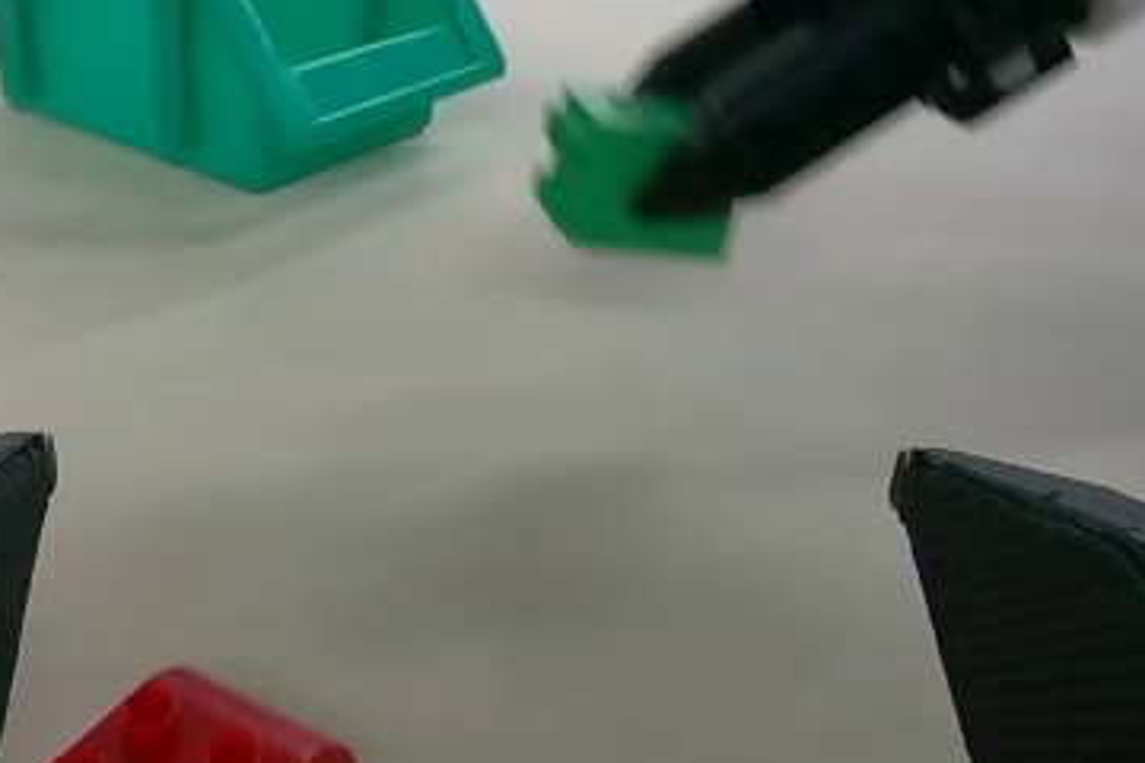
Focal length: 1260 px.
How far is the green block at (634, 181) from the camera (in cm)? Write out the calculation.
Actual span ≈ 3.4 cm
Opposite edges: (630, 248), (640, 99)
Span in the image = √((640 − 630)² + (248 − 99)²) = 149 px
Distance from the camera = focal length × actual span / span in the image = 1260 × 3.4 / 149 = 28.8 cm
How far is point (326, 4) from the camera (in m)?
0.513
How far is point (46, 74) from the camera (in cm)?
47.7
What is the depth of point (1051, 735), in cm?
7.9
